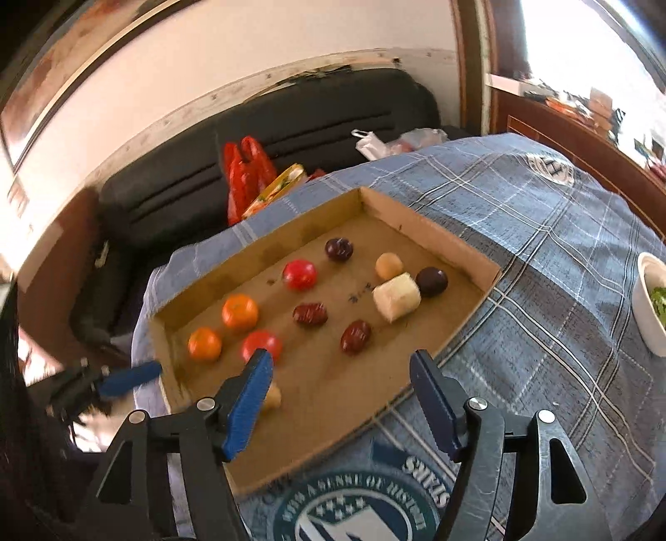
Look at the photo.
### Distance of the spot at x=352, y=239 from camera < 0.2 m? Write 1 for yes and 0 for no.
0

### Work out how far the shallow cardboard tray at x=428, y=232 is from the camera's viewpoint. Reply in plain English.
It's 0.255 m away.

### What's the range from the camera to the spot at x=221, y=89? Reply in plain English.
The camera is 0.899 m from the spot at x=221, y=89.

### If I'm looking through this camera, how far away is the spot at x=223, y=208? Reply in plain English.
I'd estimate 1.033 m.

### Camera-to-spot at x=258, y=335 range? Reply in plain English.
Its depth is about 0.204 m.

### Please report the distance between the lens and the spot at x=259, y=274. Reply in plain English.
0.286 m, roughly.

